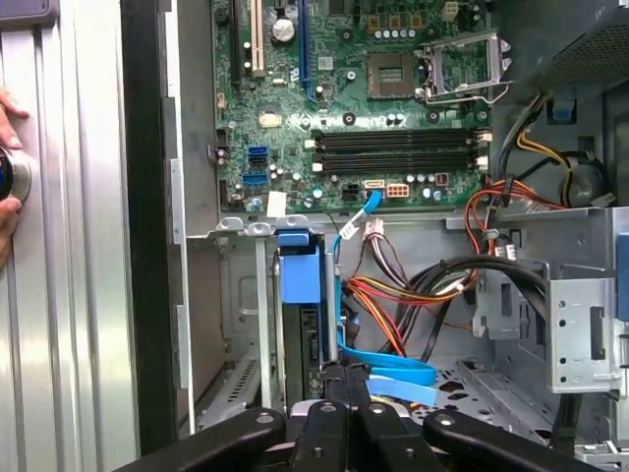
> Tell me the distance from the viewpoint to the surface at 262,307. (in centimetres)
21.9 cm
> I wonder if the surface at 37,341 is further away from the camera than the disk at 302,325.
Yes
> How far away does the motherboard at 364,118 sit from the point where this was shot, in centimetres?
35.4 cm
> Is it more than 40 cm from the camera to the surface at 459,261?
No
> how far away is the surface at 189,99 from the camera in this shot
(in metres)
0.297 m
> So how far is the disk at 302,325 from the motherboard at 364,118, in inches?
8.5 in
